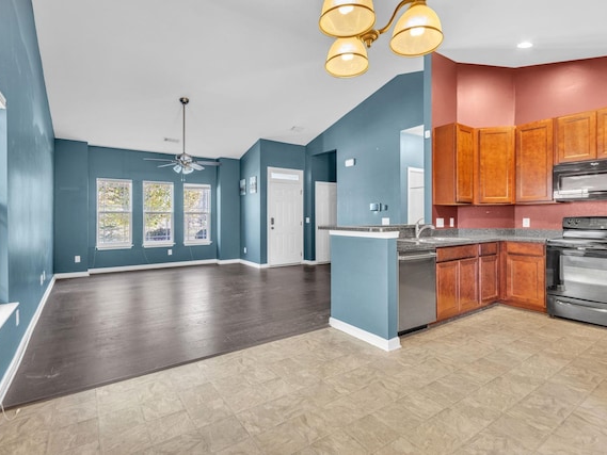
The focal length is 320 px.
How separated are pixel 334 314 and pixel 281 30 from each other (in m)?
3.41

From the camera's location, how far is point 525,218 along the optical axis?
4451mm

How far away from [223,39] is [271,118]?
245 cm

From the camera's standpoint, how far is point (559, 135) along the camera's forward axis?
3879mm

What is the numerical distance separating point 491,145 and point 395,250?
2508mm

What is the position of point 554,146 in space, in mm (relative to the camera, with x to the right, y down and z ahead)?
(3055, -989, 3933)

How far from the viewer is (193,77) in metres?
4.55

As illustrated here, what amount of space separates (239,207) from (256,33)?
198 inches

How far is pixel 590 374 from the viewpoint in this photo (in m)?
2.43

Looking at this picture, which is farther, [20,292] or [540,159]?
[540,159]

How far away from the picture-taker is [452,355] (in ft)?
9.09

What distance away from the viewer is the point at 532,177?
4121 millimetres

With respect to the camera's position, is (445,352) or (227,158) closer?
(445,352)

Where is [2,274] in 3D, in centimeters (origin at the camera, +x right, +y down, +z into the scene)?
(-217, 34, 228)

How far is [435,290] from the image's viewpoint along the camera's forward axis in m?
3.34

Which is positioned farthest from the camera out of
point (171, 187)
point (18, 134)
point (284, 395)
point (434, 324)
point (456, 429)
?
point (171, 187)

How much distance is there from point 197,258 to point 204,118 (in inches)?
145

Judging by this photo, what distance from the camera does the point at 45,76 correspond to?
13.8 feet

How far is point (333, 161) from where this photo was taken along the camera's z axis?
27.4 ft

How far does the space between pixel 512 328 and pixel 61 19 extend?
18.8 feet

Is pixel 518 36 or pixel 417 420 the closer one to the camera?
pixel 417 420

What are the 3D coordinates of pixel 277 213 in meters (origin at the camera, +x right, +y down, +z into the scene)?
(-0.61, -0.33, 7.63)

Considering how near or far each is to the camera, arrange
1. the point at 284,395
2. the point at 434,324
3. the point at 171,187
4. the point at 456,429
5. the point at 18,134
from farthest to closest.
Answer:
the point at 171,187
the point at 434,324
the point at 18,134
the point at 284,395
the point at 456,429
